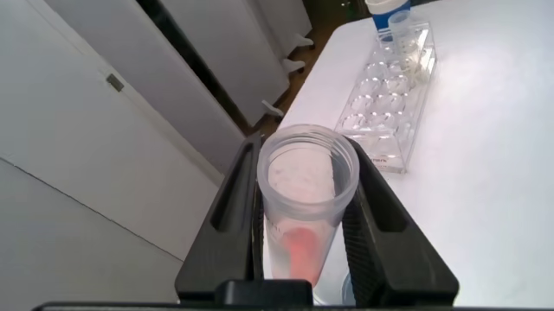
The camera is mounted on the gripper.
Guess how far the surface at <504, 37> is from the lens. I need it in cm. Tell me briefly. The surface at <504, 37> sits 42.0 cm from the camera.
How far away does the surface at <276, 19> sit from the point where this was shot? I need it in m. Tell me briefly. Along the camera's viewing axis, the surface at <276, 19> is 2.047 m out.
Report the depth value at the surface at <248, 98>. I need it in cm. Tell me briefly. The surface at <248, 98> sits 169.9 cm from the camera.
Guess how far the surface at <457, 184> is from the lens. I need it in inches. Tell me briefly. The range from the camera to the surface at <457, 184> is 12.5 in.
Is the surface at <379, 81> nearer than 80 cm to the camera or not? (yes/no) yes
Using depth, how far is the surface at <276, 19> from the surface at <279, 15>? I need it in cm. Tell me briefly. The 3D distance between the surface at <276, 19> and the surface at <279, 15> comes to 4.4 cm.
